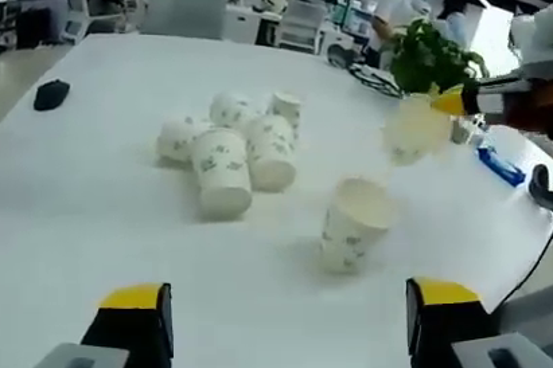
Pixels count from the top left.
compared to the white paper cup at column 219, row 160, the green potted plant is more to the right in this shot.
Distance to the camera of the green potted plant, compared with the dark computer mouse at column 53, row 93: farther.
For the dark computer mouse to get to the white paper cup, it must be dragged across the image to the right.
For the white paper cup versus the green potted plant in the camera frame, the vertical direction is down.
Along the camera's depth axis, the green potted plant relative to the white paper cup is farther.
Vertical direction in the photo, the white paper cup to the dark computer mouse: up.
